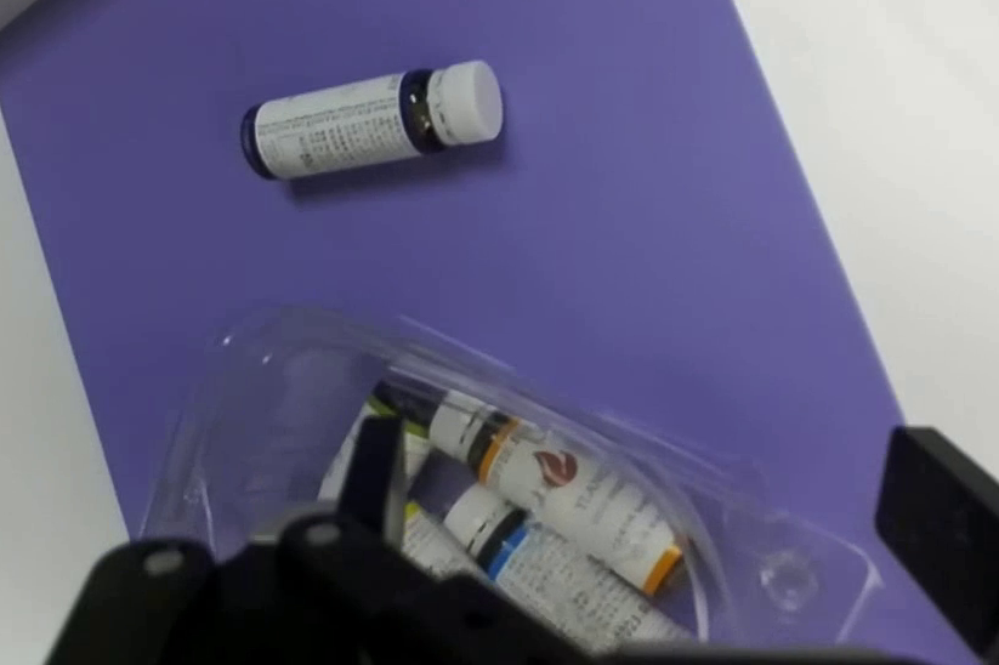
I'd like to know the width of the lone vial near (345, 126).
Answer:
Around 2.4 cm
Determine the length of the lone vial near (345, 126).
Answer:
Around 8.0 cm
